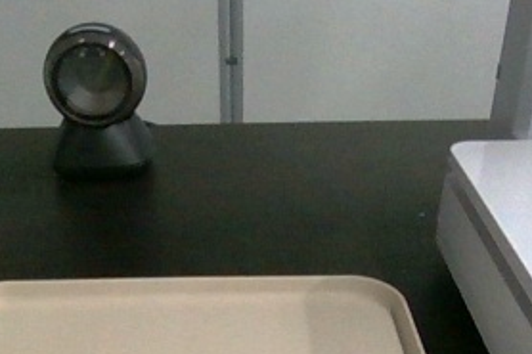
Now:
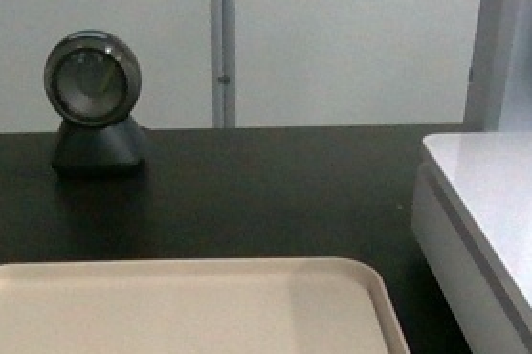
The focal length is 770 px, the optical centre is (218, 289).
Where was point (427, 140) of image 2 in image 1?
[455, 148]
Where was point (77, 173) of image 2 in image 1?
[80, 174]
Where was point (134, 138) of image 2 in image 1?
[140, 136]
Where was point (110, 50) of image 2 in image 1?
[113, 45]
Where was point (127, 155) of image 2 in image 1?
[131, 156]
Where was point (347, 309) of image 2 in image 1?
[368, 334]
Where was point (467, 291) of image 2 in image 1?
[503, 325]
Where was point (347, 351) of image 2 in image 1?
out of view
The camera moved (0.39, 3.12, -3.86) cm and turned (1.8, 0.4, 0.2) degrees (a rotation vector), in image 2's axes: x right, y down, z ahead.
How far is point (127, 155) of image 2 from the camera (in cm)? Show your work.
Match in image 1: (131, 156)
Lens distortion: small
Corrected for the turn = (131, 156) rotated by (-1.8, -0.4, -0.2) degrees = (126, 181)
Disparity in y = 181 − 155 = 26 px
Pixels from centre = 181 − 289 = -108 px
Depth = (focal length × move down − pixels from centre × move ahead) ÷ disparity = (770 × 3.12 − (-108) × (-3.86)) ÷ 26 = (2402.4 − 416.88) ÷ 26 = 1985.52 ÷ 26 = 76.4 cm
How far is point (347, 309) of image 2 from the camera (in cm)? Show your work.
Match in image 1: (368, 334)
Lens distortion: small
Corrected for the turn = (368, 334) rotated by (-1.8, -0.4, -0.2) degrees = (363, 358)
Disparity in y = 358 − 309 = 49 px
Pixels from centre = 358 − 289 = 69 px
Depth = (focal length × move down − pixels from centre × move ahead) ÷ disparity = (770 × 3.12 − 69 × (-3.86)) ÷ 49 = (2402.4 − (-266.34)) ÷ 49 = 2668.74 ÷ 49 = 54.5 cm
